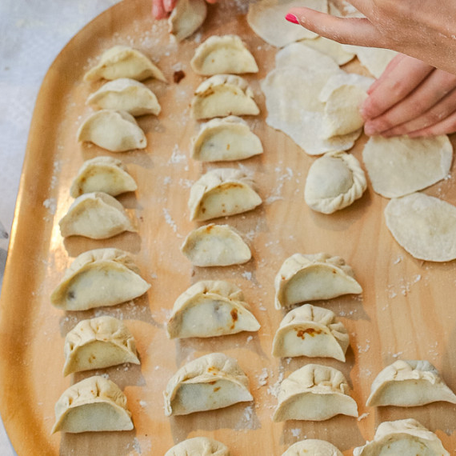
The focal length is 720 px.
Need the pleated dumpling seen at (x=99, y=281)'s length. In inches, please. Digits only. 3.0
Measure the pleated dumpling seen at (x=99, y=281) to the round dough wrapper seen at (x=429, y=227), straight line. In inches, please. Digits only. 11.2
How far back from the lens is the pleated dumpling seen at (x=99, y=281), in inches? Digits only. 24.0
